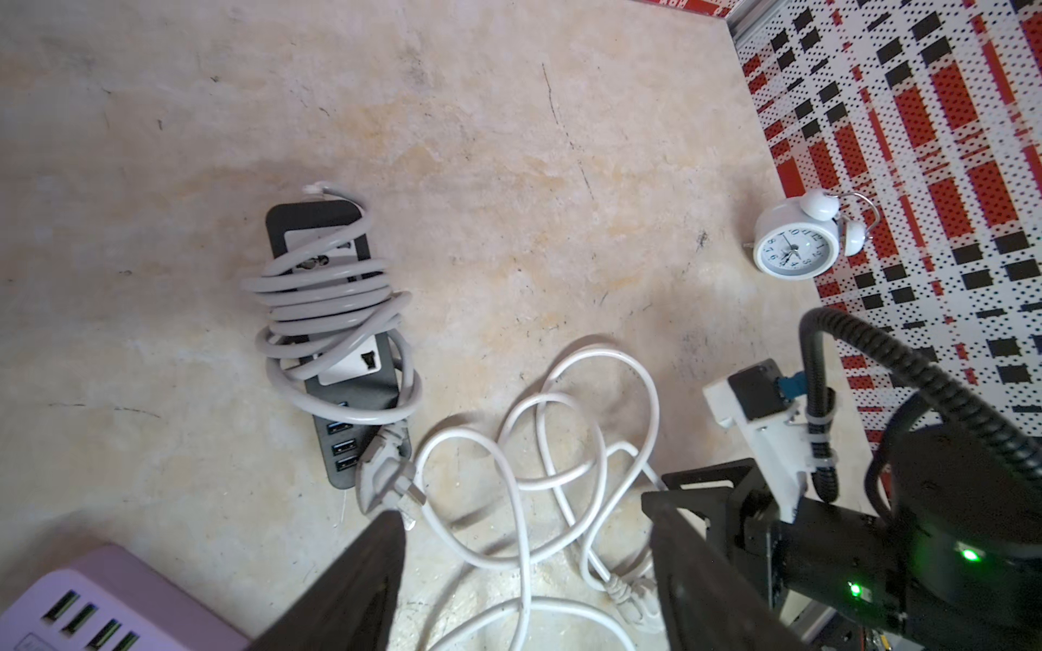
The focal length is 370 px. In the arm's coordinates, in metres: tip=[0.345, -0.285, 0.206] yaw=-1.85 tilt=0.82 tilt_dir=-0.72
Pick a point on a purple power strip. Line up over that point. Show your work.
Purple power strip: at (107, 603)
Going straight down, the gripper lands at: (415, 462)
Error right in the picture ~ -0.142 m
Error up in the picture ~ -0.052 m
Picture right, in the arm's axes = (cos(yaw), sin(yaw)) = (cos(-1.85), sin(-1.85)) = (-0.276, -0.961)
Picture up, in the arm's axes = (-sin(yaw), cos(yaw)) = (0.961, -0.276)
Move = error right * picture right + error up * picture up = -0.142 * (-0.276, -0.961) + (-0.052) * (0.961, -0.276) = (-0.011, 0.151) m
Goal = tip + move = (0.345, -0.285) + (-0.011, 0.151) = (0.334, -0.134) m
Distance to move = sqrt((-0.011)**2 + 0.151**2) = 0.151 m
Lined up before moving (within 0.02 m)? 0.151 >= 0.02, so no
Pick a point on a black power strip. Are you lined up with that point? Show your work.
Black power strip: at (337, 446)
Going straight down, the gripper lands at: (415, 462)
Error right in the picture ~ -0.052 m
Error up in the picture ~ 0.013 m
Picture right, in the arm's axes = (cos(yaw), sin(yaw)) = (cos(-1.85), sin(-1.85)) = (-0.276, -0.961)
Picture up, in the arm's axes = (-sin(yaw), cos(yaw)) = (0.961, -0.276)
Move = error right * picture right + error up * picture up = -0.052 * (-0.276, -0.961) + 0.013 * (0.961, -0.276) = (0.027, 0.046) m
Goal = tip + move = (0.345, -0.285) + (0.027, 0.046) = (0.372, -0.239) m
Distance to move = sqrt(0.027**2 + 0.046**2) = 0.053 m
Lined up (within 0.02 m)? 0.053 >= 0.02, so no
